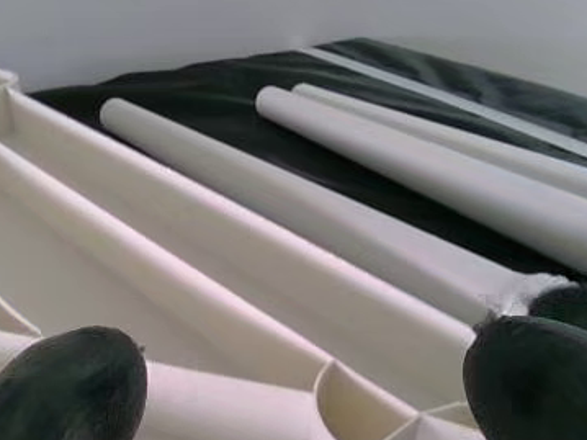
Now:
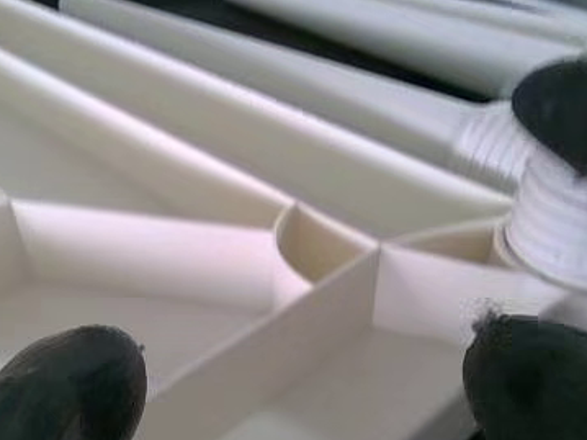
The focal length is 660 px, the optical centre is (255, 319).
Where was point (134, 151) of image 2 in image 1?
[172, 284]
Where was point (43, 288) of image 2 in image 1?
hidden
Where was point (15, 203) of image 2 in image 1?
hidden
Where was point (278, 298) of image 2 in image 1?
out of view
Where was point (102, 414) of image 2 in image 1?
on the gripper
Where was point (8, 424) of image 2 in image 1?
on the gripper
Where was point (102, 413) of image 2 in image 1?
on the gripper
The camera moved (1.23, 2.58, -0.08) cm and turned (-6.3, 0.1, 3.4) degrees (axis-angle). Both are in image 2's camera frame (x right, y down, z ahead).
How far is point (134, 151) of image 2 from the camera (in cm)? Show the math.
Same point in image 1: (172, 284)
Lens distortion: small
With the camera's turn undone = (172, 284) rotated by (6.3, -0.1, -3.4) degrees = (166, 216)
Shift in y = 216 - 151 = 65 px
Pixels from centre = 216 - 319 = -103 px
Depth = (focal length * move down - pixels from centre * move ahead) / shift = (660 * 2.58 - (-103) * (-0.08)) / 65 = (1702.8 - 8.24) / 65 = 1694.56 / 65 = 26.1 cm
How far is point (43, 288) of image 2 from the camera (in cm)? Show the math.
Same point in image 1: hidden, so can't triangulate
Depth by eye: about 21.6 cm
